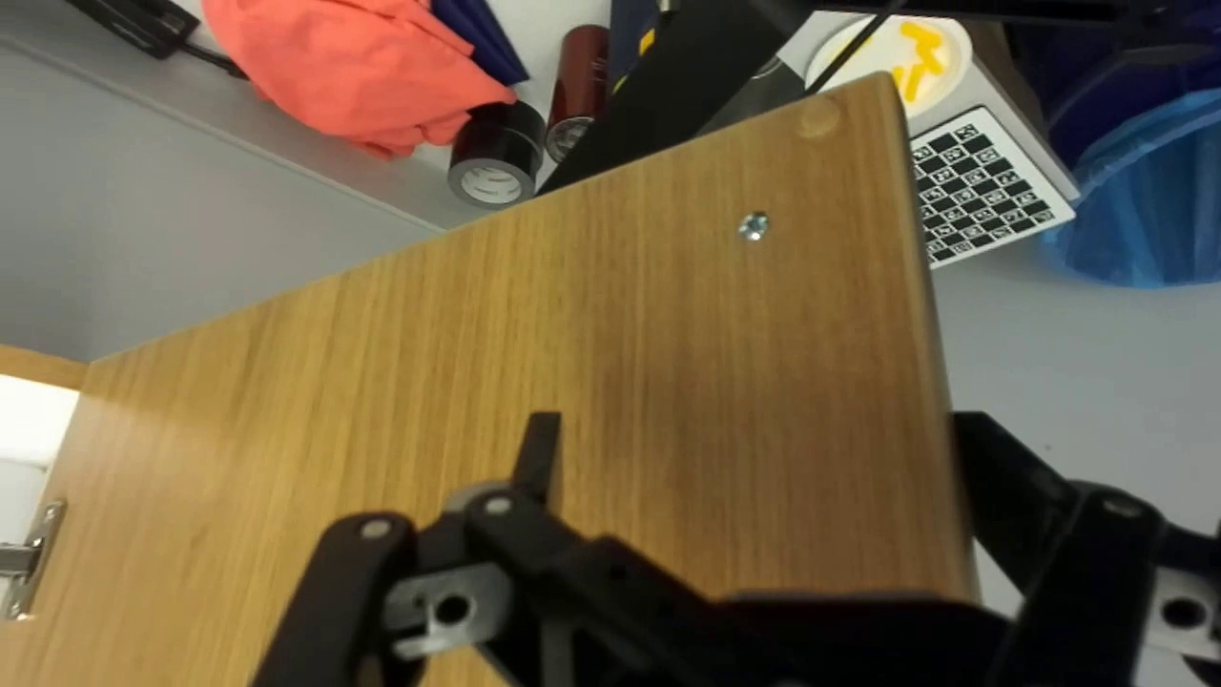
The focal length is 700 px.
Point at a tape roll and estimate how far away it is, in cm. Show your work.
Location: (498, 144)
Edge pixels: (453, 146), (541, 161)
Span in the image = sqrt((541 - 453)**2 + (161 - 146)**2) = 89 px
Actual span ~ 11.4 cm
Distance from the camera = focal length * actual span / span in the image = 700 * 11.4 / 89 = 89.7 cm
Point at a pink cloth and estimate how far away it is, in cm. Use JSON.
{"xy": [358, 63], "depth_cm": 78.7}
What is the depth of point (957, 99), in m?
0.864
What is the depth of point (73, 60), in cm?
75.5
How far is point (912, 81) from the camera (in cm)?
84.1
